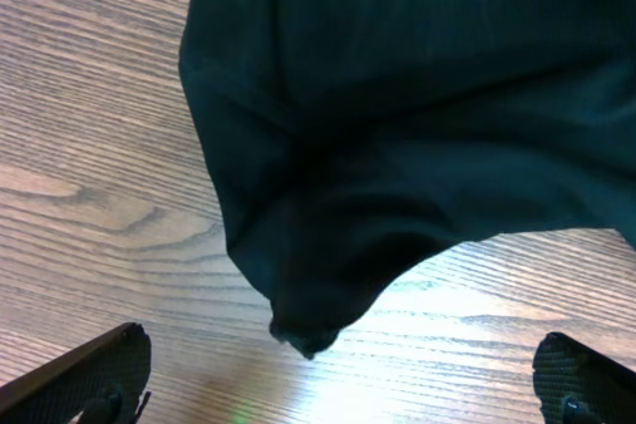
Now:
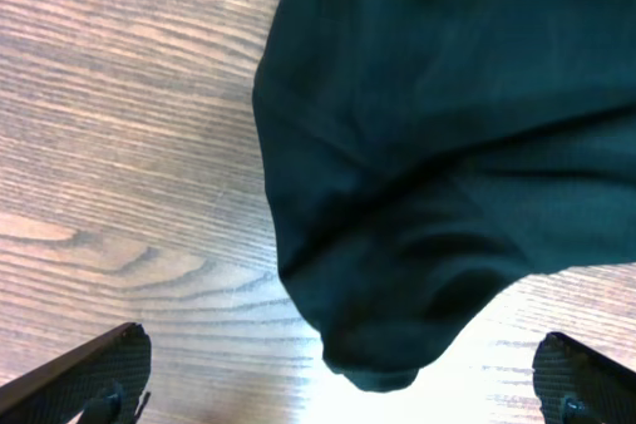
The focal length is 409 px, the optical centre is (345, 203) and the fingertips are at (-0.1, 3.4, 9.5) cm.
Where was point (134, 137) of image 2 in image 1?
[143, 90]
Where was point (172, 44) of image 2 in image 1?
out of view
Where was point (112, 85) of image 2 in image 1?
[120, 33]
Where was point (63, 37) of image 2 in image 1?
out of view
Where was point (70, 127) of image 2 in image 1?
[75, 76]
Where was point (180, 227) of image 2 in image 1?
[187, 188]
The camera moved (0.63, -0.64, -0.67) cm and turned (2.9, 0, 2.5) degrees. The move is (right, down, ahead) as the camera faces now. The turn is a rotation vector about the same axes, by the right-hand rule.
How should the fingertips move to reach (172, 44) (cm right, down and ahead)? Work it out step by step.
Match in image 1: out of view, so can't triangulate
Depth by eye ≈ 16.9 cm
Right of the camera = (x - centre x) * depth / focal length = (172 - 345) * 16.9 / 409 = -7.1 cm
Down from the camera = (y - centre y) * depth / focal length = (44 - 203) * 16.9 / 409 = -6.6 cm
From the fingertips = (right, down, depth) - fingertips = (-7.1, -6.6, 16.9) - (-0.1, 3.4, 9.5) = (-7.0, -10.0, 7.4) cm
Would the fingertips close on that exact spot? no
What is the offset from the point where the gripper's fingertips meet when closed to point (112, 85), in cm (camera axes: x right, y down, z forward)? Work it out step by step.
Match in image 1: (120, 33)
Lens distortion: small
Corrected for the turn = (120, 33) rotated by (-2.9, 0, -2.5) degrees = (118, 66)
Disparity in y = 66 - 85 = -19 px
Pixels from centre = 66 - 203 = -137 px
Depth = (focal length * move down - pixels from centre * move ahead) / disparity = (409 * (-0.64) - (-137) * (-0.67)) / (-19) = (-261.76 - 91.79) / (-19) = -353.55 / (-19) = 18.6 cm
Right of the camera = (x - centre x) * depth / focal length = (112 - 345) * 18.6 / 409 = -10.6 cm
Down from the camera = (y - centre y) * depth / focal length = (85 - 203) * 18.6 / 409 = -5.4 cm
From the fingertips = (right, down, depth) - fingertips = (-10.6, -5.4, 18.6) - (-0.1, 3.4, 9.5) = (-10.5, -8.8, 9.1) cm
Would the fingertips close on that exact spot? no
